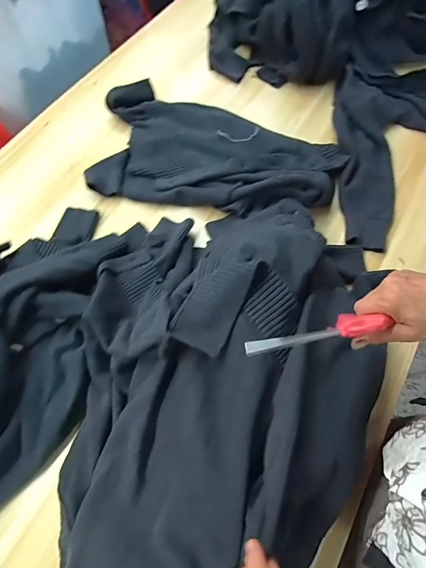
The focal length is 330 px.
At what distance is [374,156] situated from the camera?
2.415 feet

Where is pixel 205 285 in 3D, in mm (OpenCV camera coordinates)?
(-11, 2, 453)

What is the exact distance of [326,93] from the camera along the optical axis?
0.824m

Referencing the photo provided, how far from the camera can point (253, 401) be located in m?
0.393

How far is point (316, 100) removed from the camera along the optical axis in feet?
2.672

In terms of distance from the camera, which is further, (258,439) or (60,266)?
(60,266)

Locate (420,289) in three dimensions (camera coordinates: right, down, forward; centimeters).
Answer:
(21.6, 0.6, 34.8)

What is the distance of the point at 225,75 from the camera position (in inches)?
34.33

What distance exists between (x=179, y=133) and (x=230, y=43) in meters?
0.360

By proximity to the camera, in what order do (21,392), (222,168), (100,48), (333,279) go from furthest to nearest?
(100,48)
(222,168)
(333,279)
(21,392)

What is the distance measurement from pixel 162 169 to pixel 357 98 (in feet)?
1.662

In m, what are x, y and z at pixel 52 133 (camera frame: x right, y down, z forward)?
(-0.398, -0.373, 0.828)

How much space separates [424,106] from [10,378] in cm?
101.7

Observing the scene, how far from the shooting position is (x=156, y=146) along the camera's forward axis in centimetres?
74.7

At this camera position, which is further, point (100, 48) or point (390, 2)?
point (100, 48)

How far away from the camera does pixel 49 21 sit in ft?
3.920

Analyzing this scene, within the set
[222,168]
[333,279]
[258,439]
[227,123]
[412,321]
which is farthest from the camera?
[227,123]

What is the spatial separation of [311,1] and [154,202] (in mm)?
577

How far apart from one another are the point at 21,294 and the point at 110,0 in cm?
150.4

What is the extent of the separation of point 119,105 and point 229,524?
0.845 metres

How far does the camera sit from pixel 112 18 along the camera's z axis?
1.482 metres

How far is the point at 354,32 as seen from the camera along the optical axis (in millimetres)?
810
